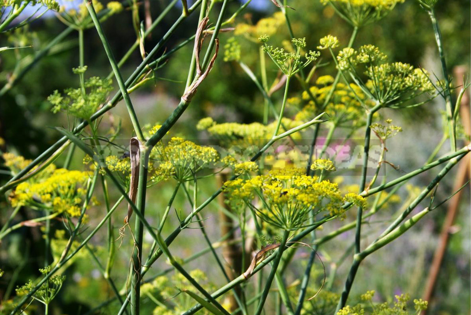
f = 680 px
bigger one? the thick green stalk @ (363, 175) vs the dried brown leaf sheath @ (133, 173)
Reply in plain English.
Setting the thick green stalk @ (363, 175) against the dried brown leaf sheath @ (133, 173), the bigger one is the thick green stalk.
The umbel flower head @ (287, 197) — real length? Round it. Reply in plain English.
The maximum extent of the umbel flower head @ (287, 197) is roughly 0.08 m.
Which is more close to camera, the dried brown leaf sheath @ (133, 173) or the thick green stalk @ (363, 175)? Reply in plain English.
Between the thick green stalk @ (363, 175) and the dried brown leaf sheath @ (133, 173), the nearer to the camera turns out to be the dried brown leaf sheath.
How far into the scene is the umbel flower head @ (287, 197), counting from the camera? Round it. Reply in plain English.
From the lens, the umbel flower head @ (287, 197) is about 0.39 m away.
